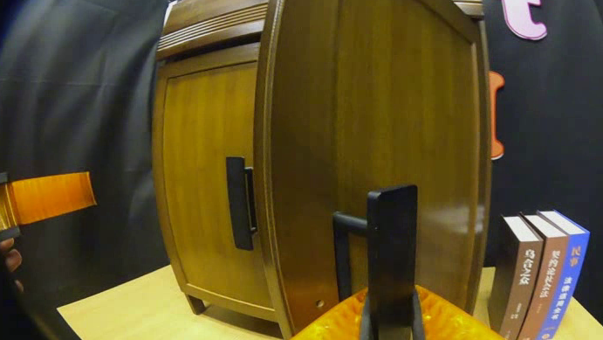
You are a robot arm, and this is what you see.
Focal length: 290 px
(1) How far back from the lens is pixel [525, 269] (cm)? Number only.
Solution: 29.7
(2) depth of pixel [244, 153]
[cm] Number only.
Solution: 42.1
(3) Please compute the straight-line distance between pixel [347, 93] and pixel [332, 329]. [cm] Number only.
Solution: 14.4
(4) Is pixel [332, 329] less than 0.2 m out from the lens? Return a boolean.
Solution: True
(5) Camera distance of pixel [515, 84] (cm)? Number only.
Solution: 61.9
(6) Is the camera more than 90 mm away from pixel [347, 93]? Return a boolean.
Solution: True
